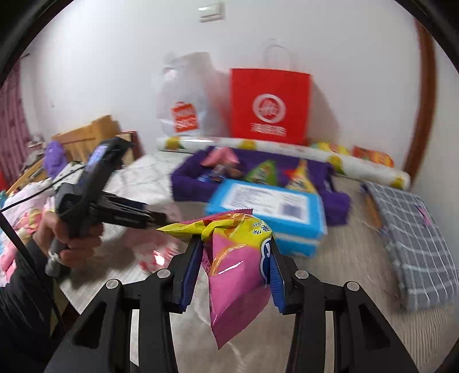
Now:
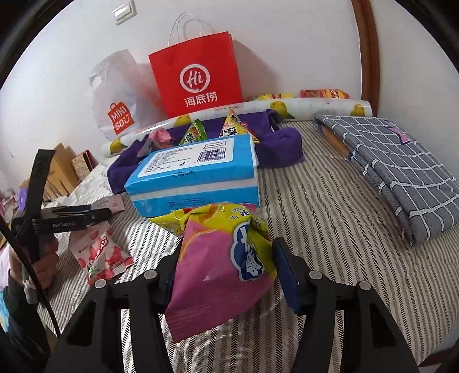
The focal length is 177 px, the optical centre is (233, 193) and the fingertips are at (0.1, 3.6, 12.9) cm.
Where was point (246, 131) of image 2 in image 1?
[313, 188]
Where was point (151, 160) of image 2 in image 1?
[232, 191]
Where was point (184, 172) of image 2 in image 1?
[268, 219]
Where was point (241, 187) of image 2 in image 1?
[304, 242]
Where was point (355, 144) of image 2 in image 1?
[388, 222]
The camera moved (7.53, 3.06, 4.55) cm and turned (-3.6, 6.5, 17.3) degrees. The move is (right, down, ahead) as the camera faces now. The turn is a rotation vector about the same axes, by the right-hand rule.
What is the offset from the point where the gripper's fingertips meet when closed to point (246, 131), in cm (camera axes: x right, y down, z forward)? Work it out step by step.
In image 1: (313, 188)
Lens distortion: too large to triangulate
Depth ≈ 25.6 cm
Right of the camera ≈ 2.0 cm
Down from the camera ≈ -9.3 cm
From the fingertips = (right, down, depth) − fingertips = (2.0, -9.3, 25.6) − (0.1, 3.6, 12.9) = (1.9, -12.9, 12.7) cm
Would the fingertips close on that exact spot? no
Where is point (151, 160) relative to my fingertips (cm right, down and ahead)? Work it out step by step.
In image 1: (232, 191)
Lens distortion: too large to triangulate
Depth ≈ 22.1 cm
Right of the camera ≈ -11.3 cm
Down from the camera ≈ -4.6 cm
From the fingertips = (right, down, depth) − fingertips = (-11.3, -4.6, 22.1) − (0.1, 3.6, 12.9) = (-11.4, -8.2, 9.2) cm
Would the fingertips close on that exact spot? no
